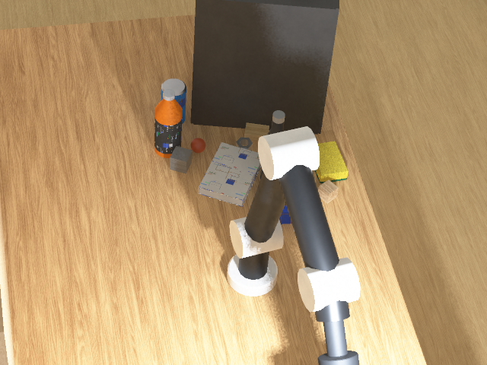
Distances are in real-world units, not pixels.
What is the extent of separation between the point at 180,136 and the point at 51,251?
1.528 ft

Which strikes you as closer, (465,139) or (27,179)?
(27,179)

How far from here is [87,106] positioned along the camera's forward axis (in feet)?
11.15

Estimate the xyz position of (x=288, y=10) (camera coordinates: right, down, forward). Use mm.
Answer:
(110, -420, 3074)

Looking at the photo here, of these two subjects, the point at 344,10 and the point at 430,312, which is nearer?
the point at 430,312

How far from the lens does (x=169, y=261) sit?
3.05 m

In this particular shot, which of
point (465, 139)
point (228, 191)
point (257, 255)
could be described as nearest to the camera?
point (257, 255)

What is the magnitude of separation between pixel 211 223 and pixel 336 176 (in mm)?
357

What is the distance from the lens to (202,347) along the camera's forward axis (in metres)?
2.89

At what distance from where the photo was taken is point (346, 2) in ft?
16.03

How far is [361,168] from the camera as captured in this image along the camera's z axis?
4287mm

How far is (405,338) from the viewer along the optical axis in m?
2.94

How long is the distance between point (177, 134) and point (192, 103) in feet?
0.42

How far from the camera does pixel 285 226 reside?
315.0cm

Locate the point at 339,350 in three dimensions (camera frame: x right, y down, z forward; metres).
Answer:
(0.195, 0.340, 2.557)

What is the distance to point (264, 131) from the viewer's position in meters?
3.34

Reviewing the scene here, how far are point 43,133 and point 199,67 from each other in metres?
0.46

